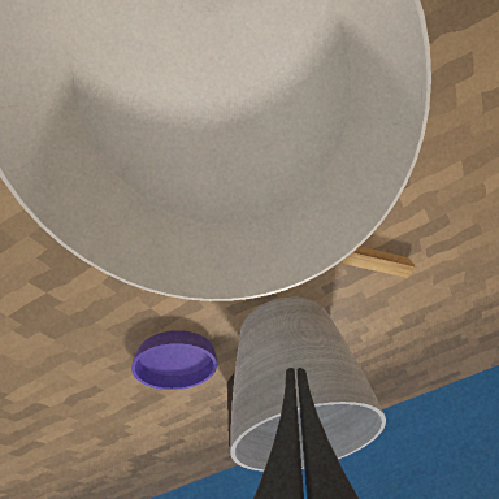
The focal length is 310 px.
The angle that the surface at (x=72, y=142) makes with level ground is 78°.
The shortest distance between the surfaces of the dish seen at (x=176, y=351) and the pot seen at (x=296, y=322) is 21 millimeters.
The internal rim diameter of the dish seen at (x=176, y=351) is 64 millimeters.
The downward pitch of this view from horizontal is 52°.
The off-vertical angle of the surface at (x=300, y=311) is 11°.
